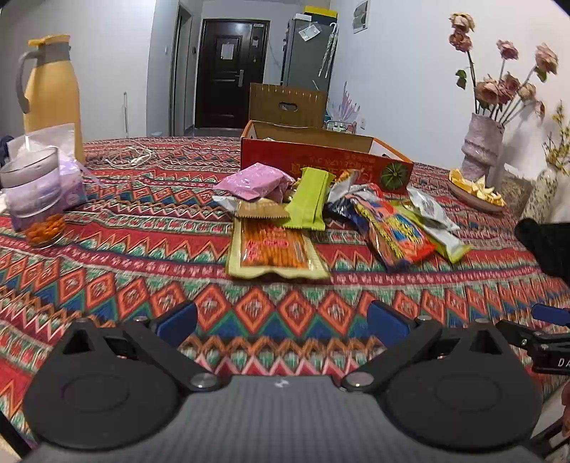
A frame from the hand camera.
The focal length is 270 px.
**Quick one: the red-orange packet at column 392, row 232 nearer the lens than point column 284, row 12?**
yes

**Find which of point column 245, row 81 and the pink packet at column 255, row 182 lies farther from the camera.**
point column 245, row 81

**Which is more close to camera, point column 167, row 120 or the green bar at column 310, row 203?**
green bar at column 310, row 203

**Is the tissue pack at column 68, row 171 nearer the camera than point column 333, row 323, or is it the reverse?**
point column 333, row 323

